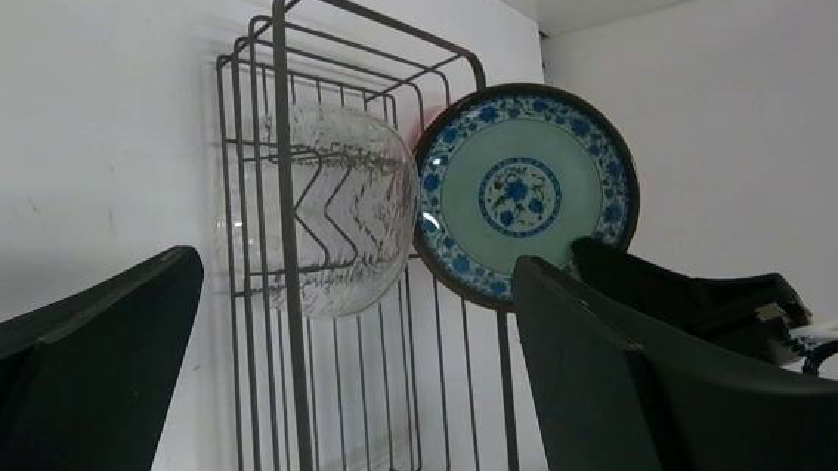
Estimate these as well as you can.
> Where is the dish rack at [374, 415] relative to the small teal-blue patterned plate at [526, 172] in the image, left or right?
left
> To reach the dish rack at [374, 415] in this image, which way should the small teal-blue patterned plate at [526, 172] go vertically?
down
